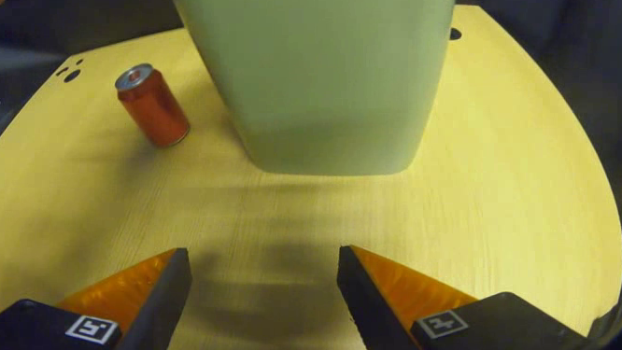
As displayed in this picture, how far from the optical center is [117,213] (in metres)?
0.32

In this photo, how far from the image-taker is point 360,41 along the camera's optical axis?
0.550ft

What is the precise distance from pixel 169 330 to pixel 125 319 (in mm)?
30

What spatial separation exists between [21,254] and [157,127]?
0.33 meters

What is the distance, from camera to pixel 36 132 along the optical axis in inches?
17.33

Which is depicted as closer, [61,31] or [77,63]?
[61,31]

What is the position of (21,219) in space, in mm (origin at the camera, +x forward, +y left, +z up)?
(315, 460, -114)

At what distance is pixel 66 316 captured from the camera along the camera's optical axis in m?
0.06

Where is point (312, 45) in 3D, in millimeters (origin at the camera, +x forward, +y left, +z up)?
(173, -3, 91)

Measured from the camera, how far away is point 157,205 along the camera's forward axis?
0.32 m

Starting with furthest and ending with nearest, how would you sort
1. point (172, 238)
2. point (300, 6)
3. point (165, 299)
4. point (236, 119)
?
point (172, 238)
point (236, 119)
point (300, 6)
point (165, 299)

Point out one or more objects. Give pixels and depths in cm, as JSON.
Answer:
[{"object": "pop can", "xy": [153, 105], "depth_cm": 30.6}, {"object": "bench", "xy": [501, 204], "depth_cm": 26.7}, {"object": "bin", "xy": [315, 27], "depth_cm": 16.0}]

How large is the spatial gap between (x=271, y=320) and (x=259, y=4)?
276 mm

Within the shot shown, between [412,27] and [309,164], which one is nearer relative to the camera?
[412,27]

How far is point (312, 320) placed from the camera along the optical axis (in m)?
0.23

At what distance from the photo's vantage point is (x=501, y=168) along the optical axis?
0.946ft

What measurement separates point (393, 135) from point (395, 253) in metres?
0.12

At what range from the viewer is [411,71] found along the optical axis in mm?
188
